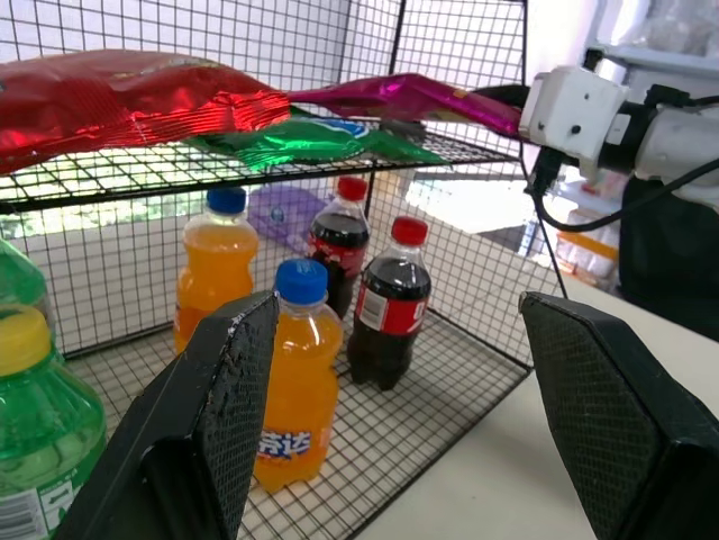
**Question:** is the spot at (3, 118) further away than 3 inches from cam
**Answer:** yes

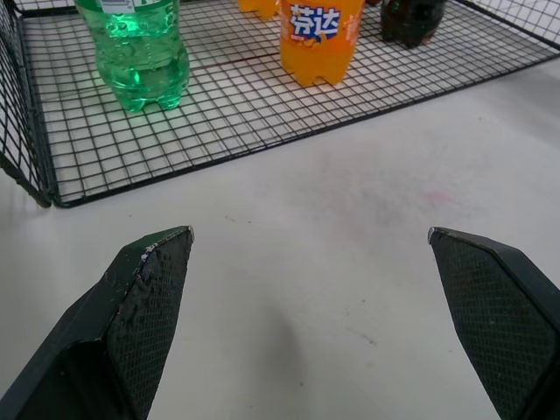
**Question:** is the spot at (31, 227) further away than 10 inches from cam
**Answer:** no

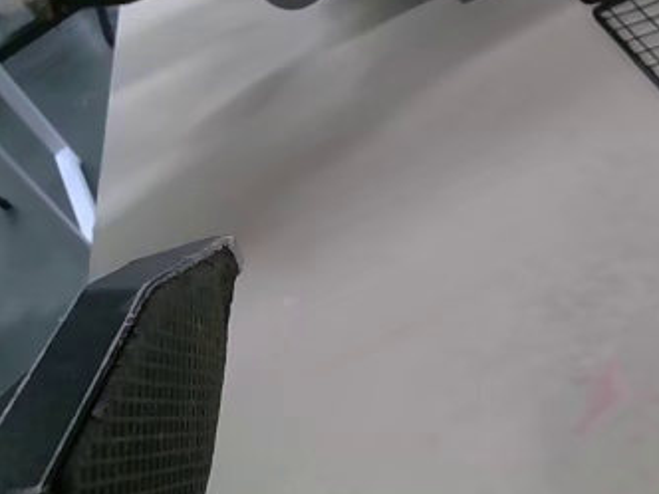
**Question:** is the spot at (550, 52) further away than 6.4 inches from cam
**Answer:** yes

